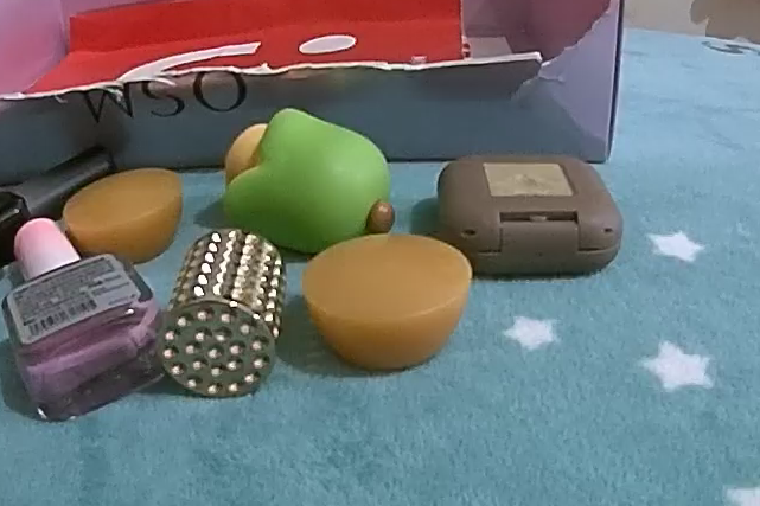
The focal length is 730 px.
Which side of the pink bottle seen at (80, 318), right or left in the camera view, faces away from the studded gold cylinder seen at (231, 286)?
left

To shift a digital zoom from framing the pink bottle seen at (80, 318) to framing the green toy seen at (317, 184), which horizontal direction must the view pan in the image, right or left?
right

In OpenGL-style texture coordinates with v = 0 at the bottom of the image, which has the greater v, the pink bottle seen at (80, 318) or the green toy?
the green toy

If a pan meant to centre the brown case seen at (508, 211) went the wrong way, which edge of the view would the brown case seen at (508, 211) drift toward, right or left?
right

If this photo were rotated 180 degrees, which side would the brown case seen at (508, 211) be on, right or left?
left

